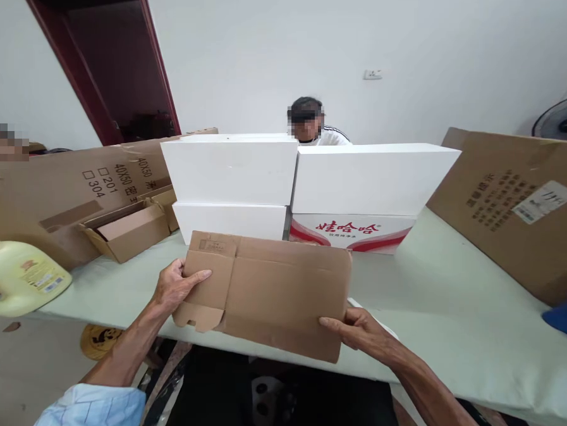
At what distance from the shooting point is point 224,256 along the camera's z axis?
15.11 inches

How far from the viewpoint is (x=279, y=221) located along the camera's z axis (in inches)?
24.86

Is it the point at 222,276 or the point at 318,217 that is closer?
the point at 222,276

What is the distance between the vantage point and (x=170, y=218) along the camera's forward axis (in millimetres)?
695

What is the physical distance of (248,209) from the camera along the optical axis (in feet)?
1.996

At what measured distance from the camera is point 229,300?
36.5 centimetres

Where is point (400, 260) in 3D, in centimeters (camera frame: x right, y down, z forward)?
(35.3, 20.0, 69.6)

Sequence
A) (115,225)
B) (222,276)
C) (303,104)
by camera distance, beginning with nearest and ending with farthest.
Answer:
(222,276)
(115,225)
(303,104)

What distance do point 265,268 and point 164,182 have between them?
689mm

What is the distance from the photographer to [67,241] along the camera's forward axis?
476 millimetres

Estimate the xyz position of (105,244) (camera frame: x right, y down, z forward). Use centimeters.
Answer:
(-51.3, 11.8, 48.6)

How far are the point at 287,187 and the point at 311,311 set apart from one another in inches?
15.04

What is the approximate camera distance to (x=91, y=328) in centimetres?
57.4

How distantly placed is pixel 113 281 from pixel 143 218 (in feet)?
0.876

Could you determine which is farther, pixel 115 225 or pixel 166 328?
pixel 115 225

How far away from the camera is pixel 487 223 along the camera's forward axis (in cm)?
78.2

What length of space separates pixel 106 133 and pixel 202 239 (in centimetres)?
233.5

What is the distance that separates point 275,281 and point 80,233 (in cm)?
63.3

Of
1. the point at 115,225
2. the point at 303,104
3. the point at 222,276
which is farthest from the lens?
the point at 303,104

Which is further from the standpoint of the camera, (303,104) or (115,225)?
(303,104)

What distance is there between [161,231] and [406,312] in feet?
2.658

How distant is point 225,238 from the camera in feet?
1.278

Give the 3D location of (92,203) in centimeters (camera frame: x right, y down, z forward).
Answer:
(-61.0, -4.1, 53.8)
